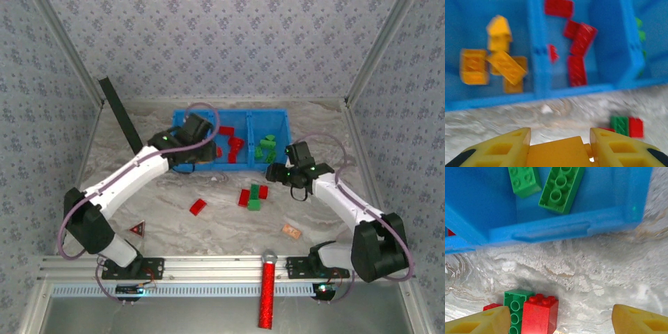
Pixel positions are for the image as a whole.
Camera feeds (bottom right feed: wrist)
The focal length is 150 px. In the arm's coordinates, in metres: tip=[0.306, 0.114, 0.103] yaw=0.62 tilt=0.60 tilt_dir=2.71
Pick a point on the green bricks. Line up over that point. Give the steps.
Green bricks: at (561, 185)
Spot straight below the gripper: (584, 291)
Gap right in the image ~ -0.014 m
Gap up in the image ~ 0.116 m
Image right, in the arm's axes = (cos(yaw), sin(yaw)) = (cos(0.62), sin(0.62)) = (0.814, 0.581)
Image up, in the arm's axes = (-sin(yaw), cos(yaw)) = (-0.581, 0.814)
Move = gap right * image right + gap up * image up = -0.014 * (0.814, 0.581) + 0.116 * (-0.581, 0.814) = (-0.079, 0.086) m
Target = tip + move = (0.306, 0.114) + (-0.079, 0.086) = (0.227, 0.200) m
Length of the move = sqrt((-0.079)**2 + 0.086**2) = 0.117 m
Lined up to begin with (within 0.02 m)? 0.117 >= 0.02, so no
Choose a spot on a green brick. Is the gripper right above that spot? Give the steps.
Green brick: at (515, 317)
Spot straight below the gripper: (584, 291)
Gap right in the image ~ -0.083 m
Gap up in the image ~ -0.032 m
Image right, in the arm's axes = (cos(yaw), sin(yaw)) = (cos(0.62), sin(0.62)) = (0.814, 0.581)
Image up, in the arm's axes = (-sin(yaw), cos(yaw)) = (-0.581, 0.814)
Move = gap right * image right + gap up * image up = -0.083 * (0.814, 0.581) + (-0.032) * (-0.581, 0.814) = (-0.049, -0.074) m
Target = tip + move = (0.306, 0.114) + (-0.049, -0.074) = (0.257, 0.040) m
Length of the move = sqrt((-0.049)**2 + (-0.074)**2) = 0.089 m
Lined up (within 0.02 m)? 0.089 >= 0.02, so no
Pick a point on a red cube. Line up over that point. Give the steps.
Red cube: at (539, 317)
Spot straight below the gripper: (584, 291)
Gap right in the image ~ -0.043 m
Gap up in the image ~ -0.024 m
Image right, in the arm's axes = (cos(yaw), sin(yaw)) = (cos(0.62), sin(0.62)) = (0.814, 0.581)
Image up, in the arm's axes = (-sin(yaw), cos(yaw)) = (-0.581, 0.814)
Move = gap right * image right + gap up * image up = -0.043 * (0.814, 0.581) + (-0.024) * (-0.581, 0.814) = (-0.021, -0.045) m
Target = tip + move = (0.306, 0.114) + (-0.021, -0.045) = (0.285, 0.069) m
Length of the move = sqrt((-0.021)**2 + (-0.045)**2) = 0.050 m
Lined up to begin with (within 0.02 m)? 0.050 >= 0.02, so no
